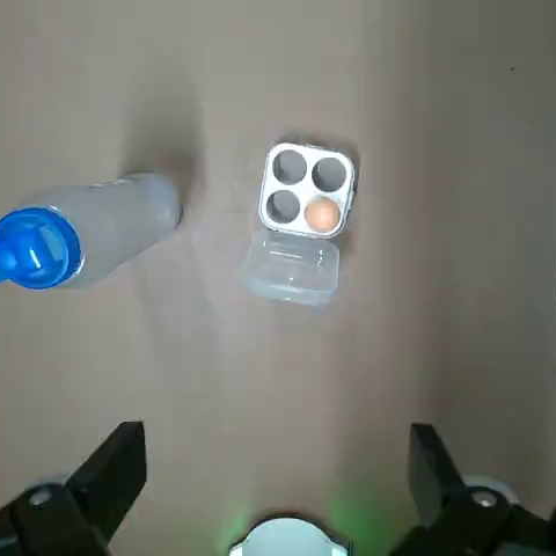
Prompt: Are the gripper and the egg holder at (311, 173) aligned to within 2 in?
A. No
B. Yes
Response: A.

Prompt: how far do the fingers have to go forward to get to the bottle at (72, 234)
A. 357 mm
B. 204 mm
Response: B.

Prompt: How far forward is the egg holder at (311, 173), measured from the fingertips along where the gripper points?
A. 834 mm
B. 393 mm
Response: B.

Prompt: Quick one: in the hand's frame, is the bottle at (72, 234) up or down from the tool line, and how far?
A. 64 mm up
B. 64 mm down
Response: A.

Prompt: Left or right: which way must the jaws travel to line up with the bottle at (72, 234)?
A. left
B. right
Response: A.

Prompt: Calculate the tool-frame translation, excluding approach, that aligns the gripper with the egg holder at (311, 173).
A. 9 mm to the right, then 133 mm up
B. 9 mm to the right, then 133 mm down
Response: A.

